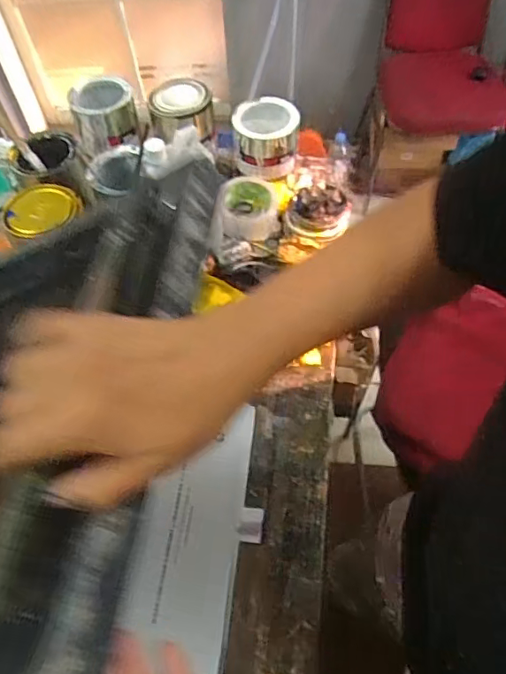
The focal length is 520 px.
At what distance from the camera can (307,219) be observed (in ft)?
2.793

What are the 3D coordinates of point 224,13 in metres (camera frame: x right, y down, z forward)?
(-0.115, -1.291, 2.069)

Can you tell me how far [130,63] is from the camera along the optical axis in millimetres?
2286

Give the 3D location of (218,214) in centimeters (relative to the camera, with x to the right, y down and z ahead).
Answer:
(-5.6, -19.7, 83.2)

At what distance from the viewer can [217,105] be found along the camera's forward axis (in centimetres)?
234.0

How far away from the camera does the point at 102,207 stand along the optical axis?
0.774 metres

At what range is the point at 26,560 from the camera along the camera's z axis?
24.9 centimetres

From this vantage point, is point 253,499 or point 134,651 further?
point 253,499

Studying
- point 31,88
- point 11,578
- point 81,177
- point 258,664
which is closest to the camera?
point 11,578

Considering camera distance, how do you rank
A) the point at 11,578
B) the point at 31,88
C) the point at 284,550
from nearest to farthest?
the point at 11,578 < the point at 284,550 < the point at 31,88

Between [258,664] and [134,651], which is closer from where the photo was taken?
[134,651]

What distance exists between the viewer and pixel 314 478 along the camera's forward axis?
67.0 cm

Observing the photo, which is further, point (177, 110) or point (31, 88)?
point (31, 88)

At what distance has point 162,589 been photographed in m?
0.602

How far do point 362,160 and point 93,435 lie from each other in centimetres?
203.1

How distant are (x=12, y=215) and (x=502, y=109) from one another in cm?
149.4

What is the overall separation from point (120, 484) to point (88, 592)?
5.7 cm

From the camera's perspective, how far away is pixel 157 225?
0.403 metres

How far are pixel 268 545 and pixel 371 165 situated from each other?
5.751 ft

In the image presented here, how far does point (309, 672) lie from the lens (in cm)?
55.9

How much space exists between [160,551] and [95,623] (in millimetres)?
378

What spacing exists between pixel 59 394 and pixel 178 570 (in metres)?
0.432

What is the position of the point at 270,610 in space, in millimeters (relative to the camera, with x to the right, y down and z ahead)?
(20, 312, 590)
